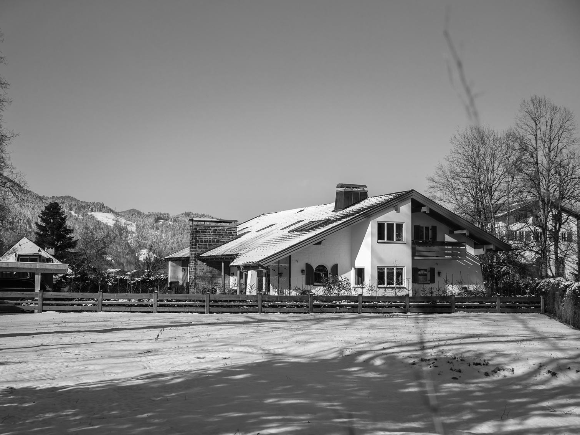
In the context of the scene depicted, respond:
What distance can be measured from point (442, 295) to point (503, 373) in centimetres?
2191

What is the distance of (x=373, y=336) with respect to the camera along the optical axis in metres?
17.8

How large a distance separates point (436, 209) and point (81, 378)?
26537mm

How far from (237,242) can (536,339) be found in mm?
26646

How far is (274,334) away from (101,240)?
46.9 meters

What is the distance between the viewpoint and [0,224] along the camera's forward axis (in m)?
27.1

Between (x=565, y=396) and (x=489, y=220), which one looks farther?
(x=489, y=220)

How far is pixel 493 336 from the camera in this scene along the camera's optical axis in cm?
1801

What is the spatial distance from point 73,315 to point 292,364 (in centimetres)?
1508

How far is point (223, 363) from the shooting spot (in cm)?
1299

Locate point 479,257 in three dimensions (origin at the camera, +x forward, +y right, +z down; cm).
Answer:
(3867, 1224, 255)

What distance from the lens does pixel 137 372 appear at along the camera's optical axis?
11.7 meters

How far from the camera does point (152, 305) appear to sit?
2717 centimetres

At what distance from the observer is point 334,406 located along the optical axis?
370 inches

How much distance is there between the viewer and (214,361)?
13.2 m

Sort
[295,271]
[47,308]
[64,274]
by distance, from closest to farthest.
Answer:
[47,308] < [295,271] < [64,274]

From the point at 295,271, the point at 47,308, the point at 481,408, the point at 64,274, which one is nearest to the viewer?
the point at 481,408

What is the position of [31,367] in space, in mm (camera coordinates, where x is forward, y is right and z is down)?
(11893, -5219, 3028)

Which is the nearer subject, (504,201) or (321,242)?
(321,242)

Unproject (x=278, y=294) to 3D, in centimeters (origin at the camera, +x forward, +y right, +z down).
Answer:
(2987, -56, 388)

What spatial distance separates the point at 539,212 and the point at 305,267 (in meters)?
18.5

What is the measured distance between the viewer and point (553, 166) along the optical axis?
39467mm
